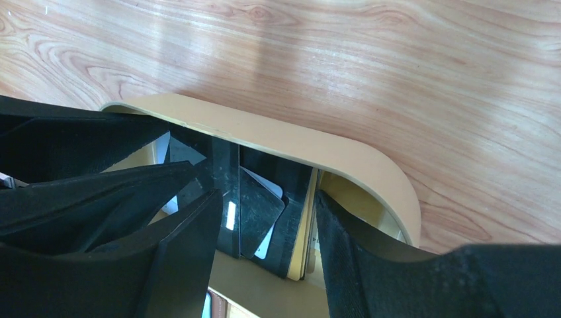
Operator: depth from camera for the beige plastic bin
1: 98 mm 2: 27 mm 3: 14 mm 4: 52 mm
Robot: 1
